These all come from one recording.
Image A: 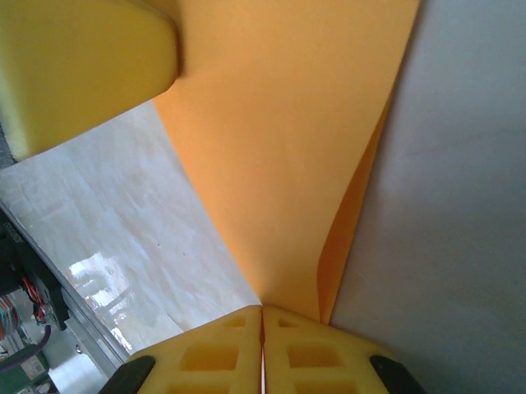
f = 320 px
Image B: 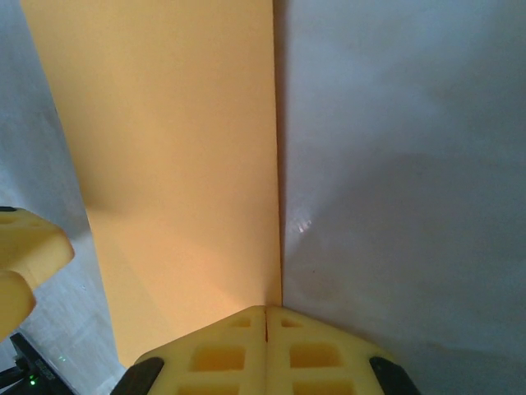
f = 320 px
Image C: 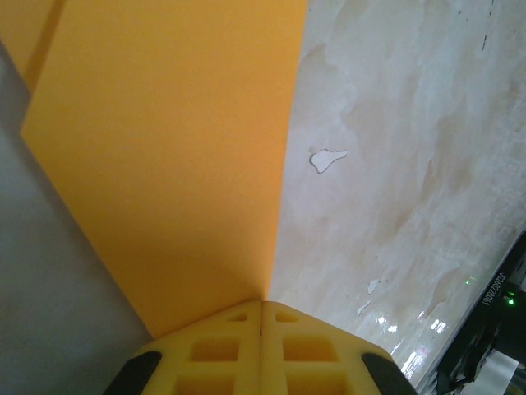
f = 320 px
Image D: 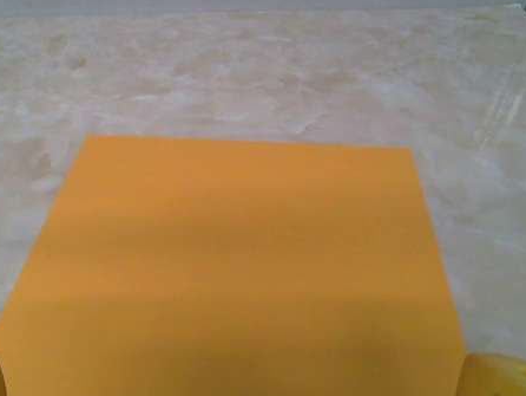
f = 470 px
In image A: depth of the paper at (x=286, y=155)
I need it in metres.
0.068
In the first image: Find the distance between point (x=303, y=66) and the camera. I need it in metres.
0.059
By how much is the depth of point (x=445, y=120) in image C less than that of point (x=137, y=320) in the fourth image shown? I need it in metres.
0.053
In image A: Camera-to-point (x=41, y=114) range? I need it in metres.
0.060
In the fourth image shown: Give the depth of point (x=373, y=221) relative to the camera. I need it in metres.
0.238
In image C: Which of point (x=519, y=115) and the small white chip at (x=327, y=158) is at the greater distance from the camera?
point (x=519, y=115)
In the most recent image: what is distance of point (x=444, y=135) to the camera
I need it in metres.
0.291
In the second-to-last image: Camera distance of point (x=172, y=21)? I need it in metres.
0.056
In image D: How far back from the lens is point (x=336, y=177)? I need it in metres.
0.261
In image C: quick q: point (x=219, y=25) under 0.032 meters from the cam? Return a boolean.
false
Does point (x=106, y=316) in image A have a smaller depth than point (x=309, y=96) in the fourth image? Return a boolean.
true
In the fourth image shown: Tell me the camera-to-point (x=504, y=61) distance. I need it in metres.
0.355
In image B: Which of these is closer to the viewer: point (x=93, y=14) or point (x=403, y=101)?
point (x=403, y=101)
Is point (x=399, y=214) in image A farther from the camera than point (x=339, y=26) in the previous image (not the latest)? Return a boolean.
false
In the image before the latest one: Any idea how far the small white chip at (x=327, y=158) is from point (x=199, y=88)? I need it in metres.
0.048
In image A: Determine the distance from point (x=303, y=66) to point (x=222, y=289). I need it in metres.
0.074
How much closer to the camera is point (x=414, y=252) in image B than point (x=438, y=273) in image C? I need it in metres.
0.131
